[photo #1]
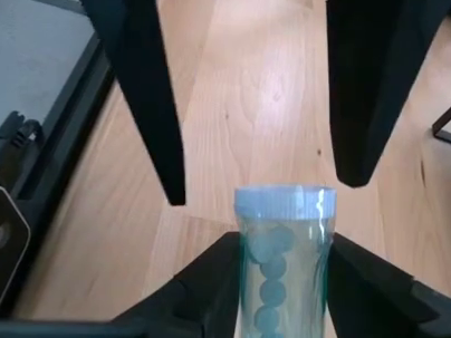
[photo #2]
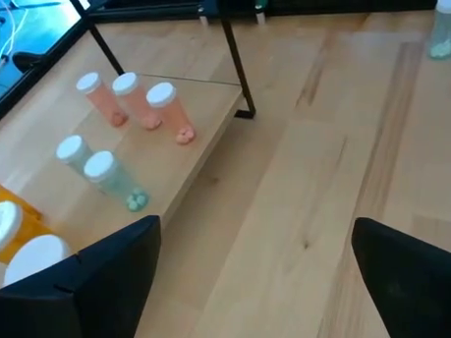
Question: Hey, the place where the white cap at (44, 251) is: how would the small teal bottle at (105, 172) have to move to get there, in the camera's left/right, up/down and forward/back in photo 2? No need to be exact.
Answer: left 3 cm / down 5 cm / back 4 cm

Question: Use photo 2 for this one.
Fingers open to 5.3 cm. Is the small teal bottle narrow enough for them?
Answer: yes

